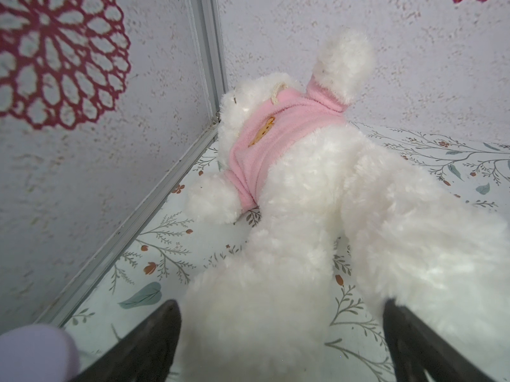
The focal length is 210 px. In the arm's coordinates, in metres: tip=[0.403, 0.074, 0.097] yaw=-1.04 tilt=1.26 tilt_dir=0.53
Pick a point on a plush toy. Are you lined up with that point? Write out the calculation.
Plush toy: pixel (437, 255)
Going straight down, the gripper lands at: (284, 354)
Offset right in the image ≈ 0.061 m
Offset up in the image ≈ 0.011 m
Image right, in the arm's axes = (cos(yaw), sin(yaw)) = (cos(-1.04), sin(-1.04)) = (0.506, -0.862)
Image up, in the arm's axes = (-sin(yaw), cos(yaw)) = (0.862, 0.506)
Move = offset right · image right + offset up · image up = 0.061 · (0.506, -0.862) + 0.011 · (0.862, 0.506) = (0.040, -0.047) m
New position = tip + move = (0.403, 0.074) + (0.040, -0.047) = (0.443, 0.027) m
Length of the move = √(0.040² + (-0.047)²) = 0.062 m
Lined up (within 0.02 m)? 0.062 ≥ 0.02, so no
